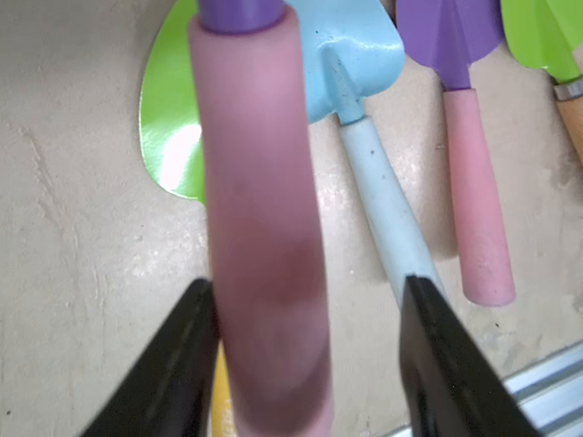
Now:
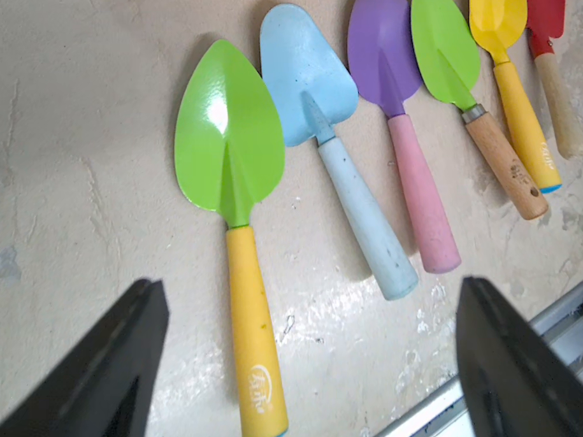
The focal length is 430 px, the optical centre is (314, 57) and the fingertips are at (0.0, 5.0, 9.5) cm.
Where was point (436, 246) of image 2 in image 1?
[485, 276]
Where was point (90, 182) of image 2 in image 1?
[34, 158]
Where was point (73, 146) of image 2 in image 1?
[9, 112]
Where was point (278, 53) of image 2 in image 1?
out of view
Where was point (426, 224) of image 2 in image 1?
[475, 245]
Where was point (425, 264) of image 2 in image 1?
[466, 291]
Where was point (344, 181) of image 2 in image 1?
[369, 181]
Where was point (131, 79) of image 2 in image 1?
[82, 25]
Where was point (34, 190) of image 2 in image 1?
out of view
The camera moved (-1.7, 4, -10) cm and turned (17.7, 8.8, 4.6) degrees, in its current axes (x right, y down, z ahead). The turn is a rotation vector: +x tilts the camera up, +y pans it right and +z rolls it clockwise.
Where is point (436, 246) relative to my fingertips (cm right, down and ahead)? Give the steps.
Same point in image 1: (485, 276)
Lens distortion: small
Corrected for the turn = (485, 276) rotated by (-17.7, -8.8, -4.6) degrees = (468, 444)
Disparity in y = 444 - 246 = 198 px
Pixels from centre = 444 - 57 = 387 px
Depth = (focal length * move down - pixels from centre * move ahead) / disparity = (430 * 4 - 387 * (-10)) / 198 = (1720 - (-3870)) / 198 = 5590 / 198 = 28.2 cm
Right of the camera ~ 8.1 cm
Down from the camera ~ 11.7 cm
Offset = (right, down, depth) - fingertips = (8.1, 11.7, 28.2) - (0.0, 5.0, 9.5) = (8.1, 6.7, 18.7) cm
Between the fingers? no
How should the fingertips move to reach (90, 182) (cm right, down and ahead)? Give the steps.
Same point in image 1: (34, 158)
Lens distortion: small
Corrected for the turn = (34, 158) rotated by (-17.7, -8.8, -4.6) degrees = (-110, 376)
Disparity in x = -110 - 90 = -200 px
Pixels from centre = -110 - 314 = -424 px
Depth = (focal length * move right - pixels from centre * move ahead) / disparity = (430 * (-1.7) - (-424) * (-10)) / (-200) = (-731 - 4240) / (-200) = -4971 / (-200) = 24.9 cm
Right of the camera ~ -13.0 cm
Down from the camera ~ 6.8 cm
Offset = (right, down, depth) - fingertips = (-13.0, 6.8, 24.9) - (0.0, 5.0, 9.5) = (-13.0, 1.8, 15.4) cm
Between the fingers? no
